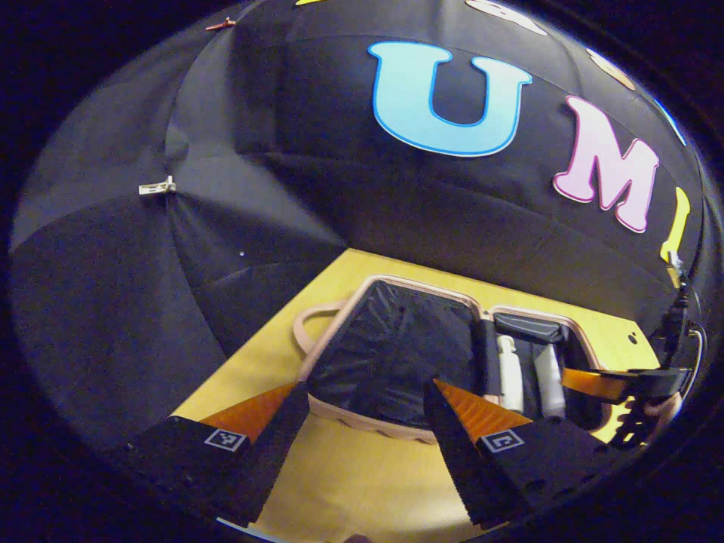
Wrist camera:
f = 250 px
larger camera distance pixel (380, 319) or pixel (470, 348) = Pixel (380, 319).
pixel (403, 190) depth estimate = 0.488 m.
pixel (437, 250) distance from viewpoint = 0.576 m.
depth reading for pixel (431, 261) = 0.608 m.
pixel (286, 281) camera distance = 0.641 m.
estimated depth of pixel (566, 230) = 0.403 m.
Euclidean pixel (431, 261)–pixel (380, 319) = 0.286 m.
